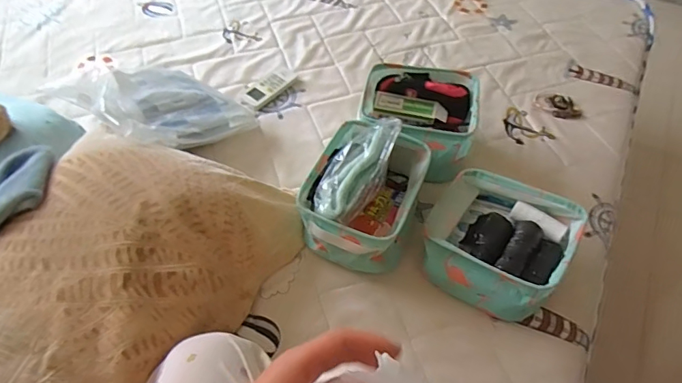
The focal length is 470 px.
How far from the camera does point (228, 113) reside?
0.90 meters

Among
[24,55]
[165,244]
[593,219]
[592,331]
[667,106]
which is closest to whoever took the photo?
[165,244]

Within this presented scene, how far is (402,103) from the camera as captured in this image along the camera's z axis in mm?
871

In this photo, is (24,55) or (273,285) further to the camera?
(24,55)

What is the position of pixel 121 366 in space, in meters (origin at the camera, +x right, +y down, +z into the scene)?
(-0.251, 0.200, 0.532)

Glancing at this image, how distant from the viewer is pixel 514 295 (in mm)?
649

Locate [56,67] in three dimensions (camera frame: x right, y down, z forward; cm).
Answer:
(-64.9, -28.2, 106.1)

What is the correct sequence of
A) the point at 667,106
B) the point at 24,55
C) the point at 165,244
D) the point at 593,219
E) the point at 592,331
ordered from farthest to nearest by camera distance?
the point at 667,106, the point at 24,55, the point at 593,219, the point at 592,331, the point at 165,244

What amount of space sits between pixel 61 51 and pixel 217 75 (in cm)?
39.3

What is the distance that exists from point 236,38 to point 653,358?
1714 mm

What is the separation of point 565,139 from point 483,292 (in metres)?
0.42

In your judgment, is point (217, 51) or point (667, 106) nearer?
point (217, 51)

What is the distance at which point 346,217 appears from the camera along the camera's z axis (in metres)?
0.66

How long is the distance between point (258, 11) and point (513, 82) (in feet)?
2.12

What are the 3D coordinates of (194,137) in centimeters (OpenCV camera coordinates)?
(-26.3, -9.7, 83.5)

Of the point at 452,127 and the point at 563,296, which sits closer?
the point at 563,296

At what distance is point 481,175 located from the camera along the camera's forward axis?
2.475ft

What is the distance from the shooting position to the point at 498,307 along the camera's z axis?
669 mm

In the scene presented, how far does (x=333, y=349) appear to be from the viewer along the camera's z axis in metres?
0.32

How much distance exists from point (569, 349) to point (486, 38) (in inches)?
29.03

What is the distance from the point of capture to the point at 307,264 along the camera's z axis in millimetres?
758

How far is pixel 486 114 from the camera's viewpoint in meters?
0.97

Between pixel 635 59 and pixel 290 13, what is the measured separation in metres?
0.82
